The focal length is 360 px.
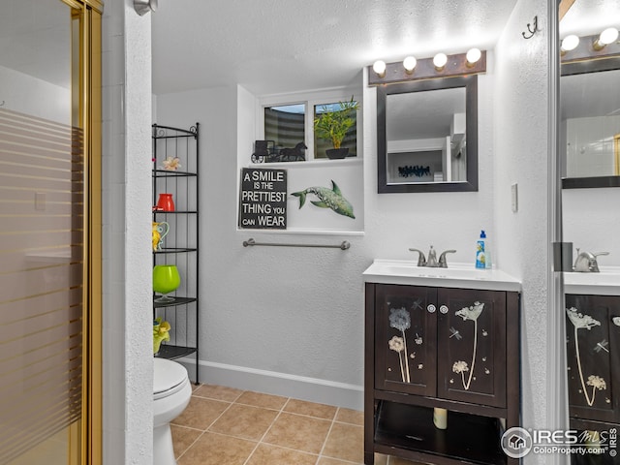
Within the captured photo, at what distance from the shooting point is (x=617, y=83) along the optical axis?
842mm

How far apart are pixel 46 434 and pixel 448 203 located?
214 cm

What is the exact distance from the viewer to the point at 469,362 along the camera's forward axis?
1699 millimetres

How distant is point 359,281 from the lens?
7.91ft

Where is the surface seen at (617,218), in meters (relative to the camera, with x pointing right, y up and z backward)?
(0.72, 0.03, -0.86)

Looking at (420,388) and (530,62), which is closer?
(530,62)

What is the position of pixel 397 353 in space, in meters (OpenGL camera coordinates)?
(0.43, -0.59, -1.79)

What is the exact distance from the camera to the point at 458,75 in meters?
2.18

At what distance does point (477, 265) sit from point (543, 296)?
31.2 inches

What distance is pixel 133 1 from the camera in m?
1.11

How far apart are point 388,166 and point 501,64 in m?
0.80

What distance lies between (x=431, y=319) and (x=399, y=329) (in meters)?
0.16

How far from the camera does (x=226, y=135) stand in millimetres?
2688

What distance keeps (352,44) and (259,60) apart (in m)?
0.59

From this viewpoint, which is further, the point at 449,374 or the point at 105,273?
the point at 449,374

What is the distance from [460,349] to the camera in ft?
5.63

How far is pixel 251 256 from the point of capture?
8.71 ft

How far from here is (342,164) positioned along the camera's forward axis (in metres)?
2.58

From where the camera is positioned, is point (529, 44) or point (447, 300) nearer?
point (529, 44)

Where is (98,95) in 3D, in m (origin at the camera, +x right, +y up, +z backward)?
(-0.63, 0.41, -1.08)

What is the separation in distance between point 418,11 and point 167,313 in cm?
263

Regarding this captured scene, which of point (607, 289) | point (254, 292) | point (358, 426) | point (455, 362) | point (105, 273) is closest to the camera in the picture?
point (607, 289)

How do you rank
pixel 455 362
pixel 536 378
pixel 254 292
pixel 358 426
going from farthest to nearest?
pixel 254 292 > pixel 358 426 > pixel 455 362 > pixel 536 378
